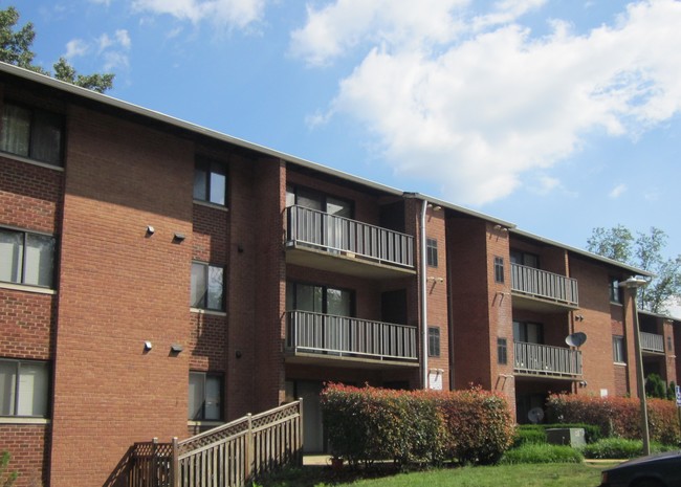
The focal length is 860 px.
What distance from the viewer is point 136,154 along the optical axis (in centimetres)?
2095

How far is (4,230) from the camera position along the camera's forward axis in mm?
18203

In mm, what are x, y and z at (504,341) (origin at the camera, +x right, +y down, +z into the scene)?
(5773, 3467, 30109)

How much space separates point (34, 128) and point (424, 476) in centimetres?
1160

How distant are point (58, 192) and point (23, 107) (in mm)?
2011

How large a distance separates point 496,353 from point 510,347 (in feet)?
3.38

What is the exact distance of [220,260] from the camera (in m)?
22.7

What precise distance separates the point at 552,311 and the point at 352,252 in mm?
13610

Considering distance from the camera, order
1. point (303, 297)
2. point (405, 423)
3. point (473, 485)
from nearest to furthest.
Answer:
point (473, 485) < point (405, 423) < point (303, 297)

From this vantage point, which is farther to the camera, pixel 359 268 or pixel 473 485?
pixel 359 268

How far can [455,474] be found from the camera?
18734 mm

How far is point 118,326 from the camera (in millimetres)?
19781

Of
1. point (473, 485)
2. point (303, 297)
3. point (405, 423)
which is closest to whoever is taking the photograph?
point (473, 485)

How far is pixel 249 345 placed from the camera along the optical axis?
22.9 metres

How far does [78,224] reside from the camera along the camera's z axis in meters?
19.3

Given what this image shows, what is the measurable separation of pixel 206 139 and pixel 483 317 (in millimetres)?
12417

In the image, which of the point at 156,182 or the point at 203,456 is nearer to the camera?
the point at 203,456

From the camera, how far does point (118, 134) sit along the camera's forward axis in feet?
67.9

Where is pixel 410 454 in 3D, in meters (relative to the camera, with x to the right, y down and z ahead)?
(1.61, 4.87, 19.80)

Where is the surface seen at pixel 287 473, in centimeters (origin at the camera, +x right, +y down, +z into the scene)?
(-118, 514, 1908)

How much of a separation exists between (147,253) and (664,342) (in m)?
33.7

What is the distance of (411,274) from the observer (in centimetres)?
2678

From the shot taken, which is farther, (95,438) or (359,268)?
(359,268)
